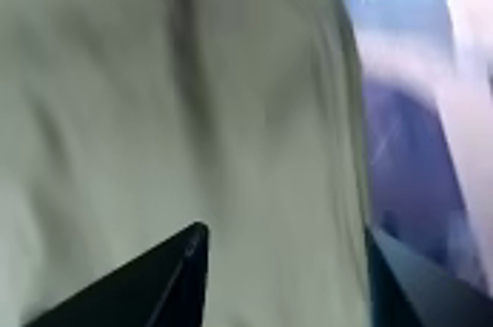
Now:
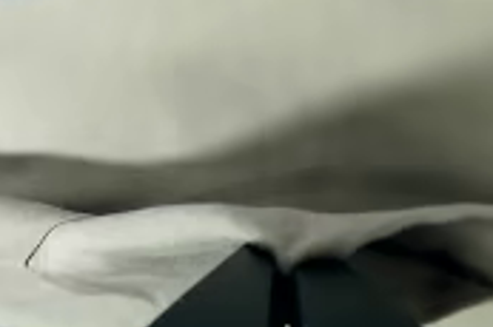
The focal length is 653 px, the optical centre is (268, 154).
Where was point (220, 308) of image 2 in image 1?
on the gripper
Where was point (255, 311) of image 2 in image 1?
on the gripper
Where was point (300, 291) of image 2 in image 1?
on the gripper
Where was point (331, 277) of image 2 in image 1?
on the gripper
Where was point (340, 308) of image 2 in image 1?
on the gripper
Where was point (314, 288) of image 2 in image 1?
on the gripper
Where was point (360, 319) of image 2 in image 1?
on the gripper
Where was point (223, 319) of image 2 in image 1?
on the gripper
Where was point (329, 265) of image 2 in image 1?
on the gripper
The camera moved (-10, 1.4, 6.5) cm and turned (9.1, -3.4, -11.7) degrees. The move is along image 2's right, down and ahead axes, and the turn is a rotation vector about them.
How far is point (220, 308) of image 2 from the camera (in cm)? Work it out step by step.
Same point in image 1: it moves with the camera, so can't triangulate
Depth by eye ≈ 11.5 cm
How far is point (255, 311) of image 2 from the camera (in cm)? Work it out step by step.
Same point in image 1: it moves with the camera, so can't triangulate
Depth by eye ≈ 11.5 cm
